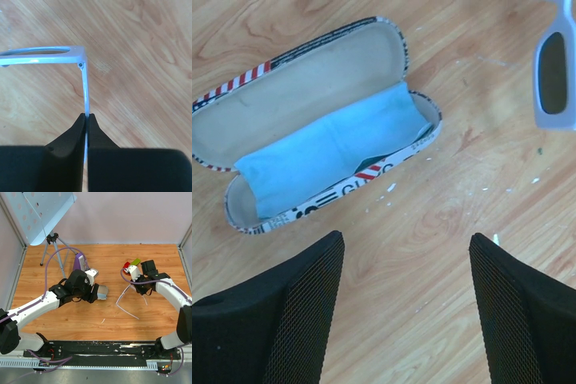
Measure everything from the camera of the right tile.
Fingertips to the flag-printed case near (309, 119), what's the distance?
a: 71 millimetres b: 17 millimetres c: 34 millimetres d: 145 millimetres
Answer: d
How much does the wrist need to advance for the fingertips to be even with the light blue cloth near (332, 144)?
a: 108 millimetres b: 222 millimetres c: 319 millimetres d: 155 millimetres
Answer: a
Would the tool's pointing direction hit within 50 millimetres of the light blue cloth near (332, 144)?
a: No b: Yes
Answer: a
